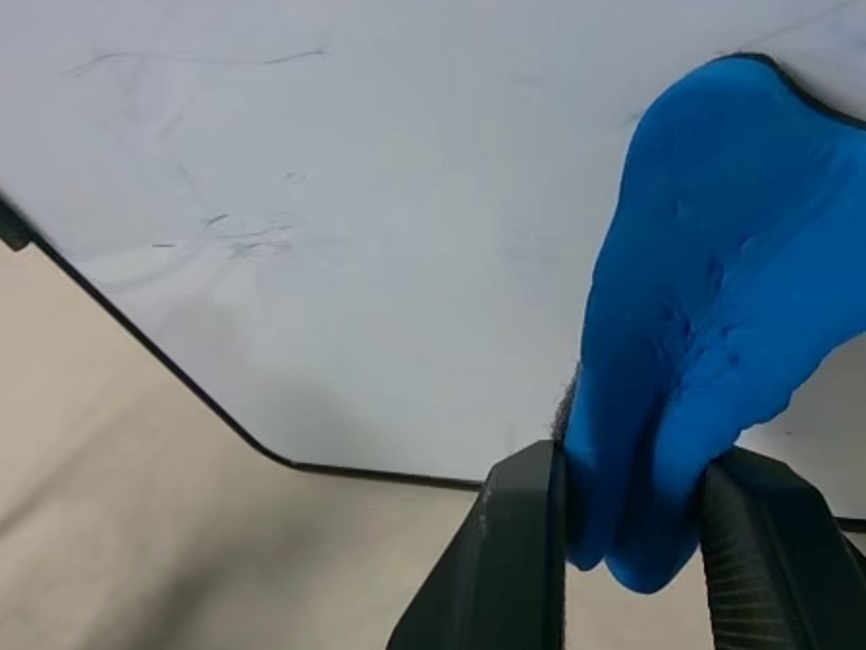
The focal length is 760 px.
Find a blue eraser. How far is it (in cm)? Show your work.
Location: (778, 226)
Endpoints: (565, 452), (856, 120)
Span in the image = sqrt((856 - 565)^2 + (452 - 120)^2) = 441 px
Physical span ≈ 4.8 cm
Depth = focal length * physical span / span in the image = 760 * 4.8 / 441 = 8.3 cm
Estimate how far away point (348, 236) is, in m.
0.129
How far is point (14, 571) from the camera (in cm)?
24.9
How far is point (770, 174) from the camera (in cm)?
7.8
